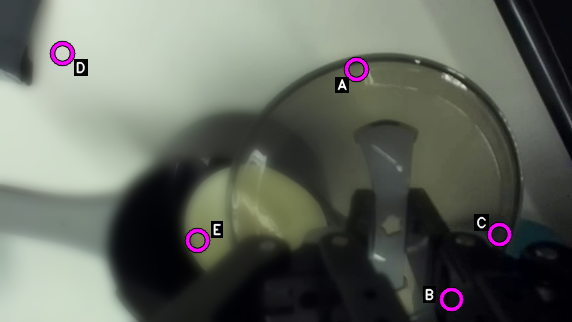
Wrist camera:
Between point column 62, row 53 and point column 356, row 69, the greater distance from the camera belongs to point column 62, row 53.
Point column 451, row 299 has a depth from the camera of 11.7 centimetres.
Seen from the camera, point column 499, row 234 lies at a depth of 19.2 centimetres.
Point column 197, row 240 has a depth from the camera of 27.8 centimetres.
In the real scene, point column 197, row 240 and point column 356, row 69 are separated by 15.0 centimetres, point to point.
